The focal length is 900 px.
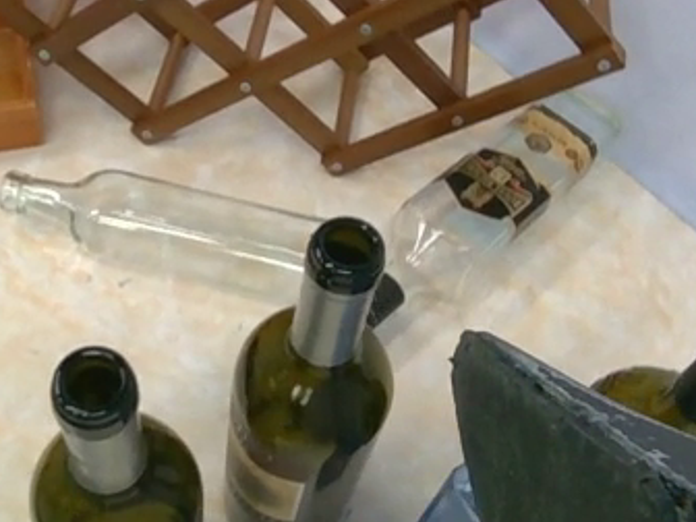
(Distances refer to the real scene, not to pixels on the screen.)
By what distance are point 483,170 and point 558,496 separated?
0.55 meters

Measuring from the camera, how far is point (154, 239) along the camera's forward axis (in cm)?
64.9

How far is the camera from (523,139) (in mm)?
679

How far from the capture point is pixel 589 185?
751mm

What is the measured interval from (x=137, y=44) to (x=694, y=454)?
73.4 cm

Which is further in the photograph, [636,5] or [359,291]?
[636,5]

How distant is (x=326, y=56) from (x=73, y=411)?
387 millimetres

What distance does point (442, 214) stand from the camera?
2.079 feet

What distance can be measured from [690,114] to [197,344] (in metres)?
0.41

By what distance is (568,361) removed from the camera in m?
0.66

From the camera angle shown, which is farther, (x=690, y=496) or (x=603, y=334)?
(x=603, y=334)

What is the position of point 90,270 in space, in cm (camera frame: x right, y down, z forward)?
(-19.0, 0.7, 63.9)

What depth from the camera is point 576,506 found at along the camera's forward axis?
0.11m

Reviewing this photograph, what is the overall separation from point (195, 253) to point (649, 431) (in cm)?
56.8

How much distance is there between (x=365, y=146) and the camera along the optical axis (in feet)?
2.26

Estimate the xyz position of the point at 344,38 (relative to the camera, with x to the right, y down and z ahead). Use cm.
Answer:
(-0.4, -14.8, 59.7)

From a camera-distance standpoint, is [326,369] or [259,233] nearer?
[326,369]

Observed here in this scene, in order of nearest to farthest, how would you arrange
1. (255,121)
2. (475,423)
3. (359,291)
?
(475,423), (359,291), (255,121)

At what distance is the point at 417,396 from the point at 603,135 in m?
0.25

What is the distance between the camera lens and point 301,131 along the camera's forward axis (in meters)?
0.69

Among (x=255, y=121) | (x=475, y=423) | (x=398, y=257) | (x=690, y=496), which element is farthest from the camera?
(x=255, y=121)

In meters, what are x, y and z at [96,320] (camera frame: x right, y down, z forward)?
(-0.178, 0.042, 0.617)

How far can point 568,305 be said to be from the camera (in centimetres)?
68.5
